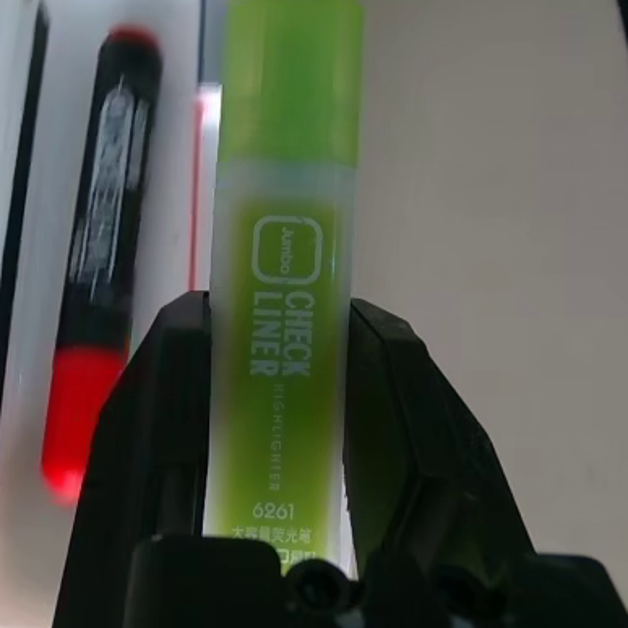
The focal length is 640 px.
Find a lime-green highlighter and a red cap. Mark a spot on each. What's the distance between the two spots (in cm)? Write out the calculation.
Lime-green highlighter: pixel (288, 145), depth ~ 10.3 cm
Red cap: pixel (86, 372), depth ~ 14.8 cm
Offset across the image ~ 6.0 cm
Depth offset = 14.8 - 10.3 = 4.5 cm
Straight-line distance = sqrt(offset across the image**2 + depth offset**2) = sqrt(6.0**2 + 4.5**2) = 7.5 cm
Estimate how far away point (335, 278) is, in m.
0.104
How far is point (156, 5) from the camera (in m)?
0.190
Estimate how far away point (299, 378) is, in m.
0.103
